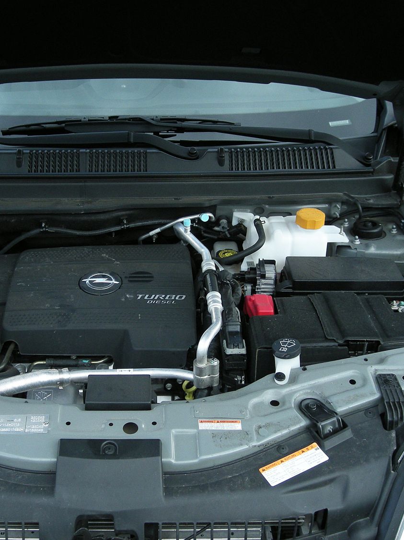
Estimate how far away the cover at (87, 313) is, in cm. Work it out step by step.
Edge pixels: (5, 305), (195, 305)
Actual size ≈ 38.2 cm
Apparent size = 195 - 5 = 190 px
Focal length ≈ 730 px
Depth = focal length · actual size / apparent size = 730 · 38.2 / 190 = 146.8 cm
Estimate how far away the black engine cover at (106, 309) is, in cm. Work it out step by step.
Edge pixels: (3, 314), (196, 314)
Actual size ≈ 38.7 cm
Apparent size = 196 - 3 = 193 px
Depth = focal length · actual size / apparent size = 730 · 38.7 / 193 = 146.4 cm
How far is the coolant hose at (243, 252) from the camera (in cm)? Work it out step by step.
Edge pixels: (262, 223), (221, 265)
Actual size ≈ 12.7 cm
Apparent size = √((262 - 221)² + (265 - 223)²) = 59 px
Depth = focal length · actual size / apparent size = 730 · 12.7 / 59 = 157.1 cm
